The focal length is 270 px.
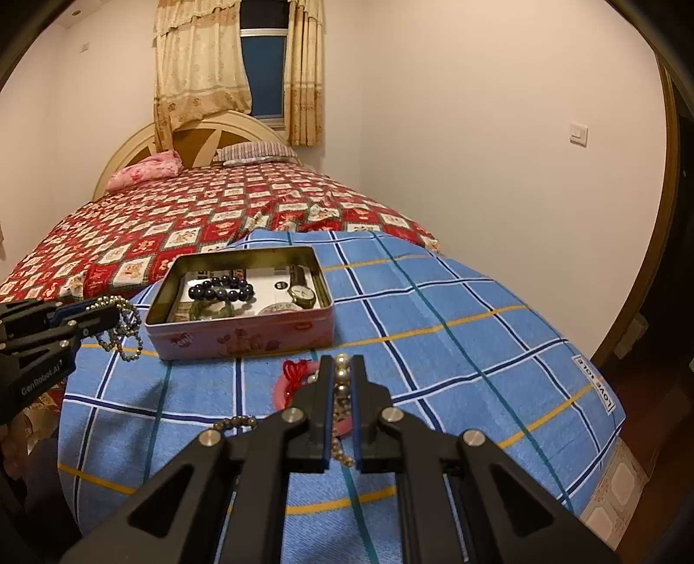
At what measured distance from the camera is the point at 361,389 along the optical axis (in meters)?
0.090

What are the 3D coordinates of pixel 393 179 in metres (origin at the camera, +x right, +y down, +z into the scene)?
(0.441, -0.932, 1.952)

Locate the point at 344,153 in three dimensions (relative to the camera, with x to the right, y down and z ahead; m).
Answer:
(0.055, -1.382, 2.324)

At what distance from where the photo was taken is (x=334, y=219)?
587mm

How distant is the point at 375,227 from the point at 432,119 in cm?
136.7

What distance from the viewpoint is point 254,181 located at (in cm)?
109.2

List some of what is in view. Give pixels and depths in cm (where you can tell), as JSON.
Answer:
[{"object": "tin", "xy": [243, 343], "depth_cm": 24.7}, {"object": "pearl necklace", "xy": [341, 386]}, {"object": "watch", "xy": [302, 296], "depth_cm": 32.1}, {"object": "bracelet", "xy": [126, 334]}]

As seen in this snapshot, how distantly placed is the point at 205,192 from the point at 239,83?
1547mm

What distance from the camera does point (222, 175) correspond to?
1.369m

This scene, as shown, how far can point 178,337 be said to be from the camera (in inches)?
8.79

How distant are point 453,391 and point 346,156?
257.4 cm

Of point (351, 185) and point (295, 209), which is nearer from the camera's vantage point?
point (295, 209)

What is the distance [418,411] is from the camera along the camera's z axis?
204 mm

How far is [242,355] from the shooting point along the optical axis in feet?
0.833

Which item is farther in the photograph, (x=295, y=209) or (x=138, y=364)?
(x=295, y=209)

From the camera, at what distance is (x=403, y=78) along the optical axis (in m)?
1.458

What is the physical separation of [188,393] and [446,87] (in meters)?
1.856

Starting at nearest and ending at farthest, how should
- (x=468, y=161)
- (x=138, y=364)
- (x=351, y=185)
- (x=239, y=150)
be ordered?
(x=138, y=364) < (x=468, y=161) < (x=239, y=150) < (x=351, y=185)
